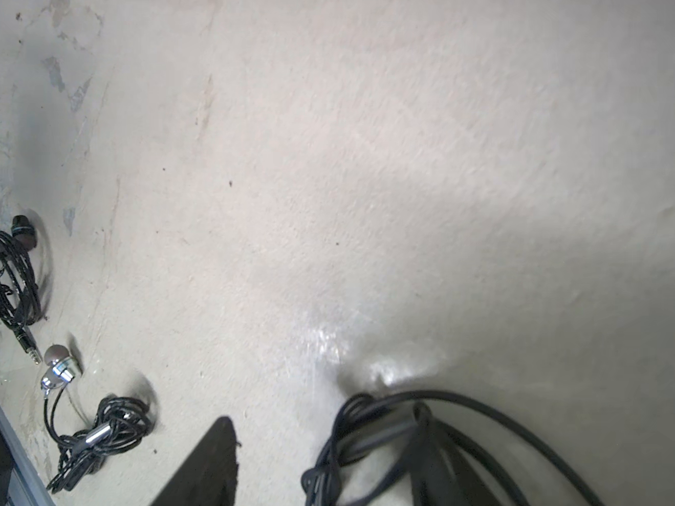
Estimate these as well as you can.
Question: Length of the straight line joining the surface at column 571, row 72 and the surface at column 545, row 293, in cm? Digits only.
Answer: 5

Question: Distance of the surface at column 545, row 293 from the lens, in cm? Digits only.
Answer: 9

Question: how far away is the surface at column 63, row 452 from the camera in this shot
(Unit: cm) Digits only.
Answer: 20

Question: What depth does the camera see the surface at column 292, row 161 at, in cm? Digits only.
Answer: 13

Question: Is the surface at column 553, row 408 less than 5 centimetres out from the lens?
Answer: no

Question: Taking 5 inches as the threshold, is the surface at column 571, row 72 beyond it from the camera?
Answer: no

